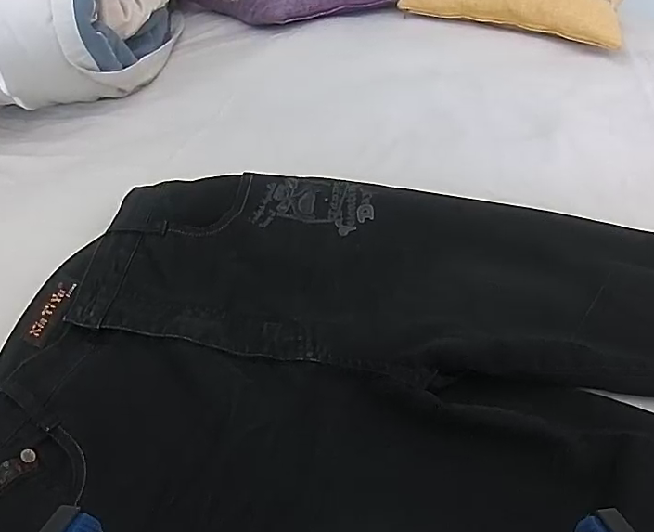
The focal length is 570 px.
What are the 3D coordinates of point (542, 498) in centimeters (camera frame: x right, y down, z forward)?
(13.7, 14.3, 32.4)

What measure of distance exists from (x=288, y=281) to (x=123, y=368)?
0.152 metres

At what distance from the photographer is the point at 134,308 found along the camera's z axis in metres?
0.446

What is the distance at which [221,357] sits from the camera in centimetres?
41.7

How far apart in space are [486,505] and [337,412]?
11.9cm

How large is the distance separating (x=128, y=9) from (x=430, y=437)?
899 millimetres

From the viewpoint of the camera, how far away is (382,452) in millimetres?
359

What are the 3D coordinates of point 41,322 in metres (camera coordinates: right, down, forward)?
(-0.237, 0.040, 0.434)

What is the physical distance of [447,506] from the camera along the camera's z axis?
32.6cm

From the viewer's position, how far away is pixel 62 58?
2.855ft

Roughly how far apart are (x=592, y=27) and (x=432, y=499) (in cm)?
113.9

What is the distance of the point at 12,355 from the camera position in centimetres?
40.8

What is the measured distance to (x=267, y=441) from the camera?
366mm

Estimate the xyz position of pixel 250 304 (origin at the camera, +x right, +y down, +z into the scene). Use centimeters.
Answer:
(-6.1, 3.0, 45.5)

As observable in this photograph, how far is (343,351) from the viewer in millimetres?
421

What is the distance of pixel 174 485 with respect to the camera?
336 mm

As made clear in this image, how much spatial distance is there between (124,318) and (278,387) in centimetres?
14.0

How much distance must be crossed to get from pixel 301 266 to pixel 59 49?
2.239ft
